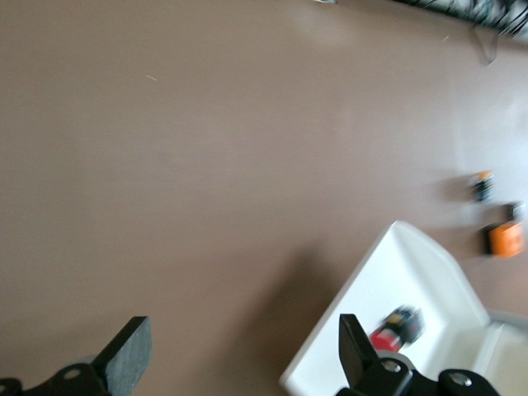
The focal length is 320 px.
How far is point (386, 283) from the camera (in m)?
0.425
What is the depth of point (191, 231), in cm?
43.4
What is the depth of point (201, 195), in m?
0.443
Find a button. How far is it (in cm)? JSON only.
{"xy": [394, 328], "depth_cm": 41.2}
